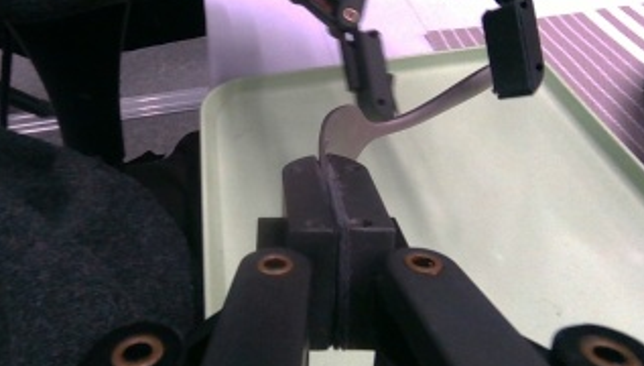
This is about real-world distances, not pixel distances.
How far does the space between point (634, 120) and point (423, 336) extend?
0.343 meters

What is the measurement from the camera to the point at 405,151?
1.004ft

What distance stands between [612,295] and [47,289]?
0.280 m

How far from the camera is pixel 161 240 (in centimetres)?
29.2

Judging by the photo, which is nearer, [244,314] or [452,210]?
[244,314]

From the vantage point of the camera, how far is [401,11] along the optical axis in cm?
42.4

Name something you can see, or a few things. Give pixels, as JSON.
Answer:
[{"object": "thin metal utensil", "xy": [419, 110]}]

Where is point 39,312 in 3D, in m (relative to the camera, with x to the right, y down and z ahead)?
(-0.129, 0.059, 0.192)

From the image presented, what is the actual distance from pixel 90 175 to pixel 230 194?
107 mm

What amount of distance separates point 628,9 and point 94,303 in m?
0.491

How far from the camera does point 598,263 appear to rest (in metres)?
0.252

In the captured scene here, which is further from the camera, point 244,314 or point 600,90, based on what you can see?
point 600,90

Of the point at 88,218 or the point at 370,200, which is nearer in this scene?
the point at 370,200

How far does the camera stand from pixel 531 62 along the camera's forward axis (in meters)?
0.203

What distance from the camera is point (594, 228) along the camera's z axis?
10.51 inches

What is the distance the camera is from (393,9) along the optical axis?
0.428m

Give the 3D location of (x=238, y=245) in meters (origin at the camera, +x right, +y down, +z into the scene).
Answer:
(-0.049, 0.036, 0.258)

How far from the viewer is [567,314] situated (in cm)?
23.4
